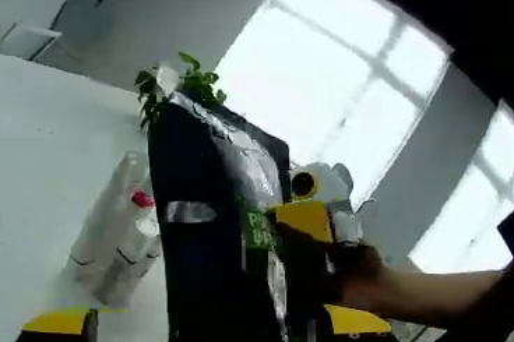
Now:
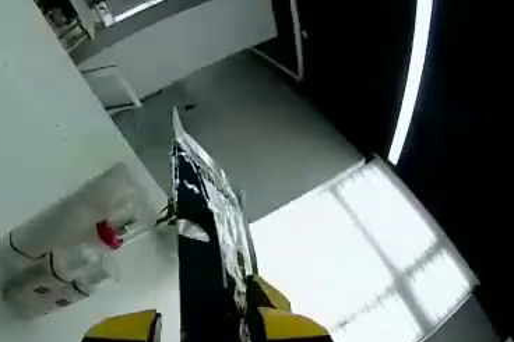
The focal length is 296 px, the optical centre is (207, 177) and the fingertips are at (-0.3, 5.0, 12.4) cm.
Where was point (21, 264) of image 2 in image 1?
[99, 270]
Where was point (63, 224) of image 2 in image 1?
[109, 218]
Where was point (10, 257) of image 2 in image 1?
[87, 271]
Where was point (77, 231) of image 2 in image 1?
[123, 215]
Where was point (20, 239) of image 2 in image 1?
[84, 254]
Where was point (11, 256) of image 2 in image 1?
[86, 269]
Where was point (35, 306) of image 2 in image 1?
[127, 292]
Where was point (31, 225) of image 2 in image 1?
[85, 238]
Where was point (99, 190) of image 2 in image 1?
[123, 176]
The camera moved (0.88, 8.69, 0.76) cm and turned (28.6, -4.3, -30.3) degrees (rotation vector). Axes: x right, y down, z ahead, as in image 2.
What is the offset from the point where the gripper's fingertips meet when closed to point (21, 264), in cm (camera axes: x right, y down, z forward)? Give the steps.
Same point in image 1: (99, 270)
Lens distortion: too large to triangulate
Estimated depth ≈ 27.2 cm
Right of the camera ≈ -20.7 cm
Down from the camera ≈ 9.7 cm
Offset = (right, down, depth) - fingertips = (-20.7, 9.7, 27.2) - (-0.3, 5.0, 12.4) = (-20.4, 4.7, 14.8) cm
Would the fingertips close on that exact spot? no
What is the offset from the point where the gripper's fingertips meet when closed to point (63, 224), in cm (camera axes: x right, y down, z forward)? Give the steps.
Same point in image 1: (109, 218)
Lens distortion: noticeable, but triangulation still works here
Corrected for the turn = (109, 218) rotated by (-28.6, 4.3, 30.3) degrees = (68, 319)
Shift in y = 319 - 224 = 95 px
Pixels from centre = 319 - 177 = 142 px
Depth = (focal length · move down - pixels from centre · move ahead) / shift = (296 · 8.69 - 142 · 0.76) / 95 = (2572.24 - 107.92) / 95 = 2464.32 / 95 = 25.9 cm
Right of the camera ≈ -13.9 cm
Down from the camera ≈ 4.5 cm
Offset = (right, down, depth) - fingertips = (-13.9, 4.5, 25.9) - (-0.3, 5.0, 12.4) = (-13.6, -0.5, 13.5) cm
Would the fingertips close on that exact spot? no
